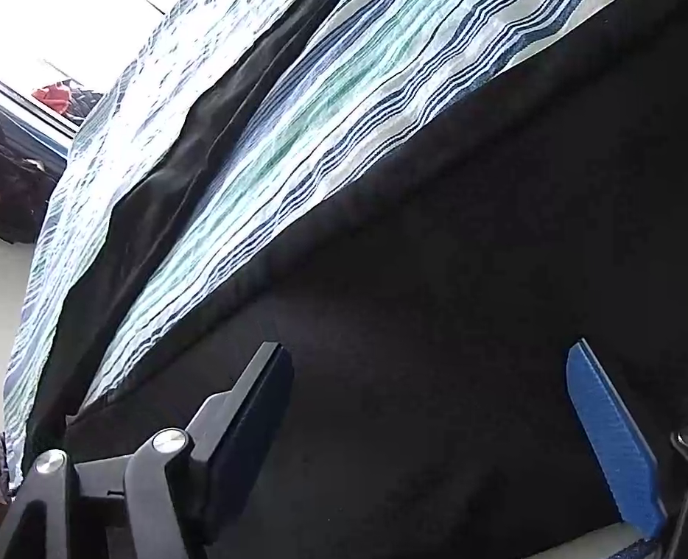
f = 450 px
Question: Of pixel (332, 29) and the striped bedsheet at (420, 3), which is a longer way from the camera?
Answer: pixel (332, 29)

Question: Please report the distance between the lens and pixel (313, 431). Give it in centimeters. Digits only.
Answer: 14.3

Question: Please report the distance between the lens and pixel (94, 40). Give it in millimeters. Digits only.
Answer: 2491

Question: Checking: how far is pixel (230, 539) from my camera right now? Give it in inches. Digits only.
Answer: 6.4

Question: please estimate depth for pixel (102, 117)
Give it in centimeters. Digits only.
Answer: 144.2

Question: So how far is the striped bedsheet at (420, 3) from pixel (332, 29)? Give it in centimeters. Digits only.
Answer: 10.3

